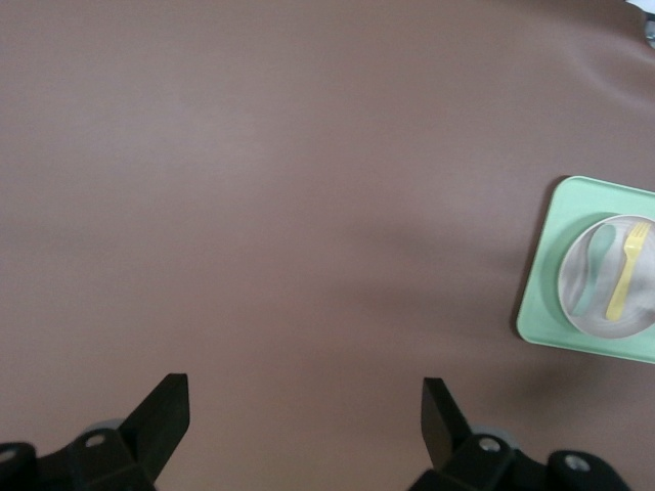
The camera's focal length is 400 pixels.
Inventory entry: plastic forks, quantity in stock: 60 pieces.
Can you measure the tray seen at [543, 297] to the surface at [138, 323]? Roughly is fine. Reply in plain English.
The distance from the tray seen at [543, 297] to the surface at [138, 323] is 24 inches.

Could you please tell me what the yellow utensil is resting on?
A pale round plate

What distance separates the tray seen at [543, 297] from the camera? Roughly is fine. Reply in plain English.
The distance from the camera to the tray seen at [543, 297] is 24 inches.

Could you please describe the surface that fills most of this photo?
It is a smooth, slightly shiny surface in a brownish-pink colour.

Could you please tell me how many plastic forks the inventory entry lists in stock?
The inventory entry lists 60 pieces in stock.

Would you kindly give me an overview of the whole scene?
The photo looks down on a mostly empty, brownish-pink surface. At the right is a mint green tray holding a pale round plate with a yellow fork and a pale green utensil on it. Two black gripper fingers reach in from the bottom edge, and a small part of a white and metallic object shows in the top right corner.

